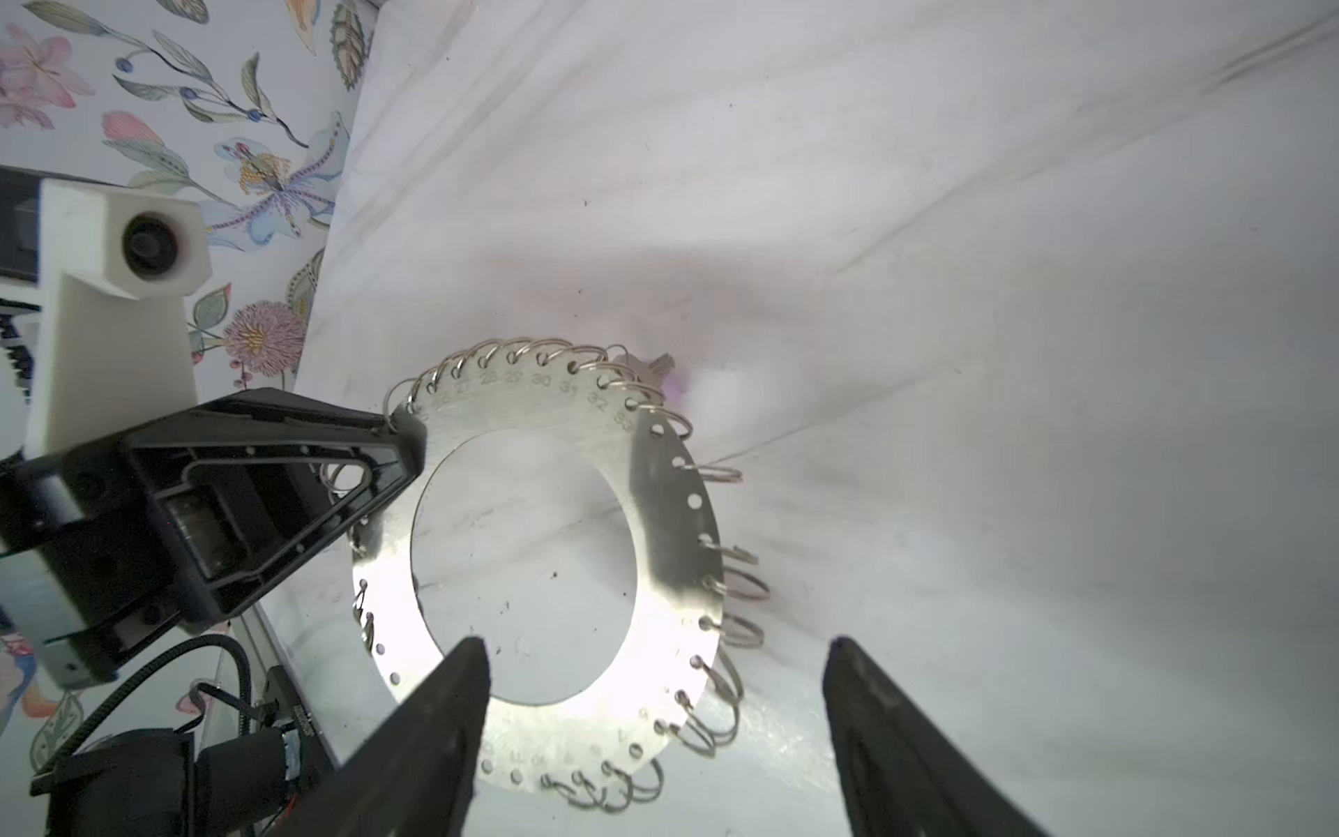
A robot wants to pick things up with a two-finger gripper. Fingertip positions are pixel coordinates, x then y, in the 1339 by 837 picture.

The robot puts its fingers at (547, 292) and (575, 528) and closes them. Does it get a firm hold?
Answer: Yes

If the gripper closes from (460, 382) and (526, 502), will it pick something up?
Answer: Yes

